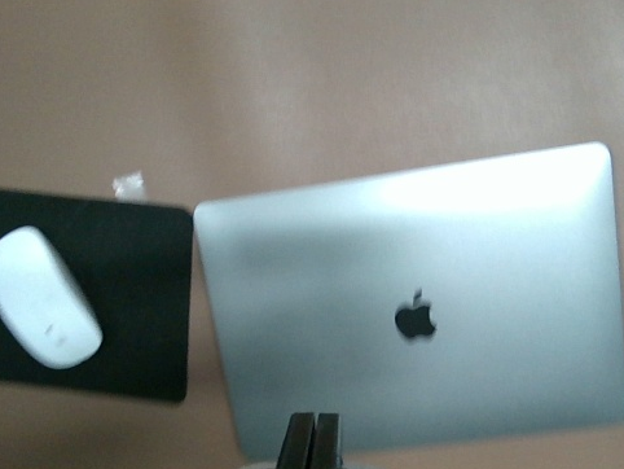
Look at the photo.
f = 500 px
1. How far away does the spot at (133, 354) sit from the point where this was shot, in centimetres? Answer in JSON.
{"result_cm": 41.1}
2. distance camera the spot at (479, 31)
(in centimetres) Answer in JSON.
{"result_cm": 34.7}
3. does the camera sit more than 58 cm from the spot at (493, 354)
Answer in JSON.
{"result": false}
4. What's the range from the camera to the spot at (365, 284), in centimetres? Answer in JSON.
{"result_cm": 37.3}
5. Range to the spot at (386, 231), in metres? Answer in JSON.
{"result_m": 0.367}
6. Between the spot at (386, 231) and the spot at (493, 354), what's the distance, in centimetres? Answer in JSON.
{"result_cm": 12.4}
